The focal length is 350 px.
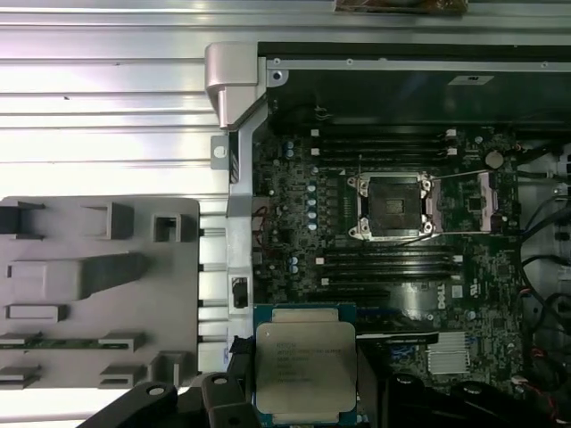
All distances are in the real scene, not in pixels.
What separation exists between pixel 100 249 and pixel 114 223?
5.1 centimetres

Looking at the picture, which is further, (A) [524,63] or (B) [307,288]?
(B) [307,288]

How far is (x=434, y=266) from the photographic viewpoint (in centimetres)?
38.3

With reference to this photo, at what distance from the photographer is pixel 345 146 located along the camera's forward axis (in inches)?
15.27

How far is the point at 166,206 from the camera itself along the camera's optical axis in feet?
1.29

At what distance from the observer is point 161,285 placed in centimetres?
38.8

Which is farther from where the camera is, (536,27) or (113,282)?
(536,27)

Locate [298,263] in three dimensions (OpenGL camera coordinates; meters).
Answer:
(0.014, -0.049, -0.381)

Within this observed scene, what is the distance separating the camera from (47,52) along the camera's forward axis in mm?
401

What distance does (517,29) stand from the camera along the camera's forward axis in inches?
16.65

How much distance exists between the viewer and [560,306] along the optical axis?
405mm

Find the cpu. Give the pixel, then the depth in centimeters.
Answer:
[305, 364], 14.4 centimeters

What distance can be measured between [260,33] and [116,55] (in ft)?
0.56

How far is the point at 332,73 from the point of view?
24.7cm

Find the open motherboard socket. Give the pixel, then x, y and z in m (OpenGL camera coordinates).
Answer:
(393,208), at (0.118, 0.011, -0.386)

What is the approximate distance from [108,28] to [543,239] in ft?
1.85

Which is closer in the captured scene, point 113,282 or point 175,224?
point 113,282

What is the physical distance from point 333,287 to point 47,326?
0.31 metres

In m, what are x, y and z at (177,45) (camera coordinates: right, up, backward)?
(-0.126, 0.200, -0.407)
